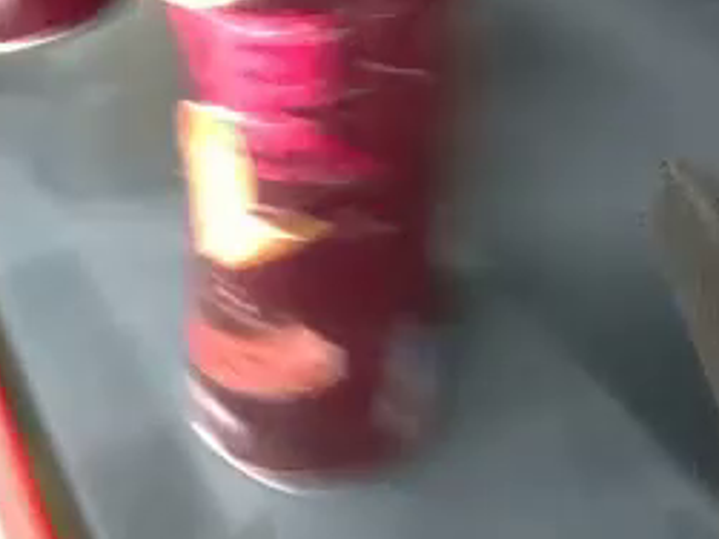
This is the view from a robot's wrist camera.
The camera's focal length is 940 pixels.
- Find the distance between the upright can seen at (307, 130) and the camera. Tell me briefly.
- Maybe 17.5cm.
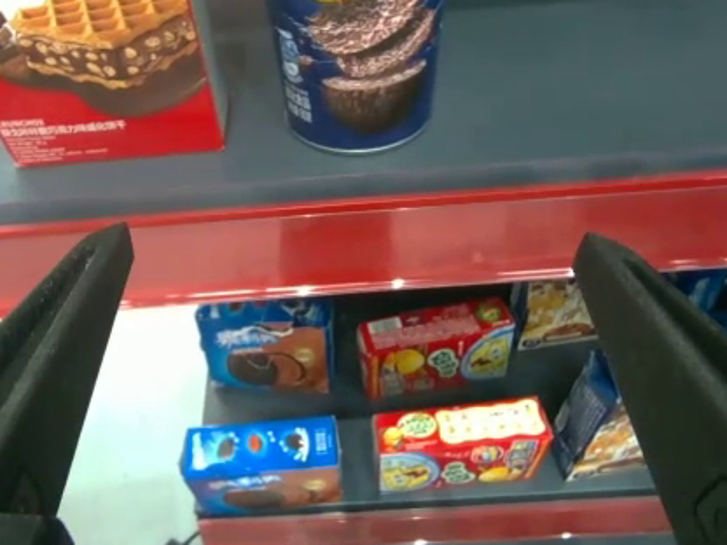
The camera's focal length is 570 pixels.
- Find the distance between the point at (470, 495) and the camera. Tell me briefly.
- Maybe 51.4cm.
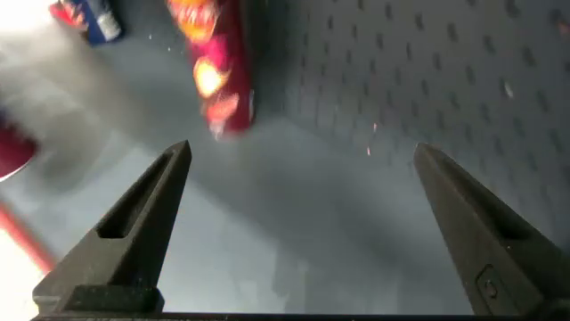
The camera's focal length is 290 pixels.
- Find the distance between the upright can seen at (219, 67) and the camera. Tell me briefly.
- Maybe 29.6cm.
